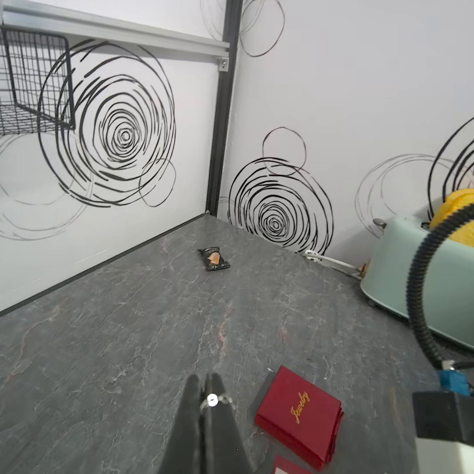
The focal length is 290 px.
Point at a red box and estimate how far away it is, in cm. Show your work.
Pixel: (298, 413)
Edge pixels: (286, 445), (320, 389)
Size in the image = √((320 - 286)² + (445 - 389)²) = 66 px
Actual size ≈ 8.2 cm
Depth = focal length · actual size / size in the image = 290 · 8.2 / 66 = 36.0 cm
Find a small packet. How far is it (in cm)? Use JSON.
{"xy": [215, 262], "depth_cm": 64.1}
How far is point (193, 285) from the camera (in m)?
0.59
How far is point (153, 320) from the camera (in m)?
0.50
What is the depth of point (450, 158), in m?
0.54
